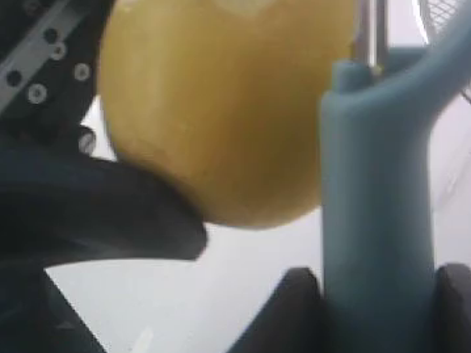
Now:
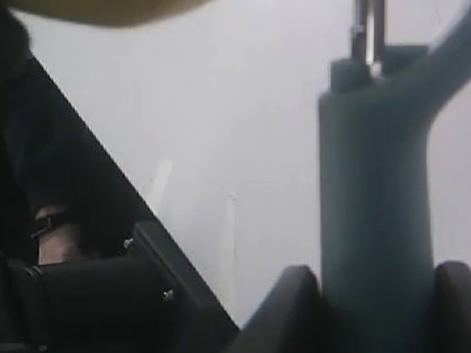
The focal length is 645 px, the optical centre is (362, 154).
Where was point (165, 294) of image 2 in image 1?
out of view
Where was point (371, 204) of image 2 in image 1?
moved
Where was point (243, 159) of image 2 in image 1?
[226, 326]
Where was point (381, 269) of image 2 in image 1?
moved
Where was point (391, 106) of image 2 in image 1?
moved
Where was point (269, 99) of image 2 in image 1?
[254, 267]
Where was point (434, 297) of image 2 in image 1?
on the gripper
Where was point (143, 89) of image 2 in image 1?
[126, 261]
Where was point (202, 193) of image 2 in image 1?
out of view
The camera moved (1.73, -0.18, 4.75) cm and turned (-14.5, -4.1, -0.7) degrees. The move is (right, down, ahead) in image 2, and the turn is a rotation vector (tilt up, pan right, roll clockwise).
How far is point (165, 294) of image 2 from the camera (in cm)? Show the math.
In image 1: out of view, so can't triangulate
Depth ≈ 43.4 cm
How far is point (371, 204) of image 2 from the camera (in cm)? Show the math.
In image 1: it moved, so can't triangulate
Depth ≈ 10.0 cm
